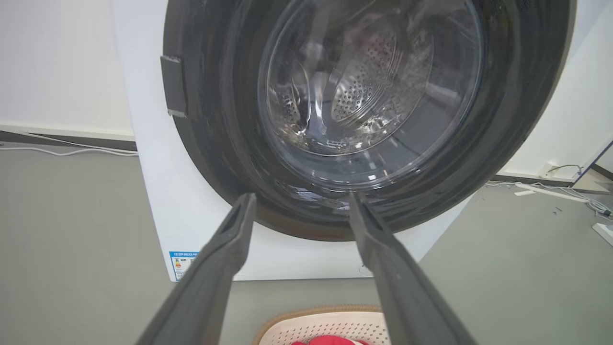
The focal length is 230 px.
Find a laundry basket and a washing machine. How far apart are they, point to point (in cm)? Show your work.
Laundry basket: at (352, 321), depth ≈ 39.7 cm
Washing machine: at (281, 103), depth ≈ 31.3 cm
Offset across the image ≈ 37.2 cm
Depth offset = 39.7 − 31.3 = 8.4 cm
Straight-line distance = √(offset across the image² + depth offset²) = √(37.2² + 8.4²) = 38.1 cm
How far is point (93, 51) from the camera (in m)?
0.722
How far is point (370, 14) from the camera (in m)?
0.271
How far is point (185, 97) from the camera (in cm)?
24.3
